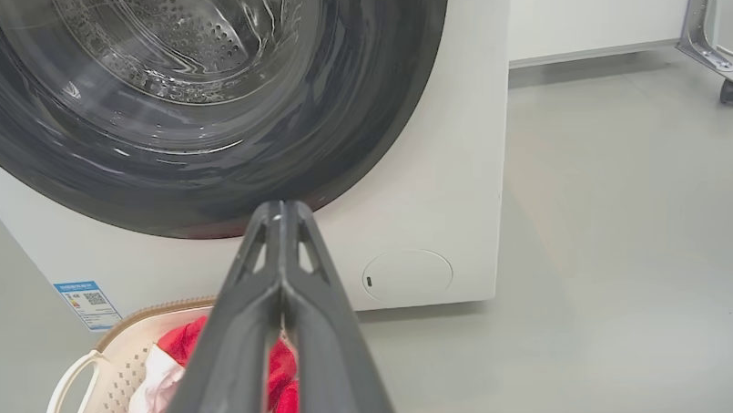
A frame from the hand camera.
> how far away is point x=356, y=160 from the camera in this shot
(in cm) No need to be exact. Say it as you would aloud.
Forty-seven centimetres.
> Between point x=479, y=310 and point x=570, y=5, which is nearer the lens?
Point x=479, y=310.
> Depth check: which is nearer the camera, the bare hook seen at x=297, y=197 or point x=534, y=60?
Not in this picture.
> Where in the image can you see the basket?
x=103, y=401
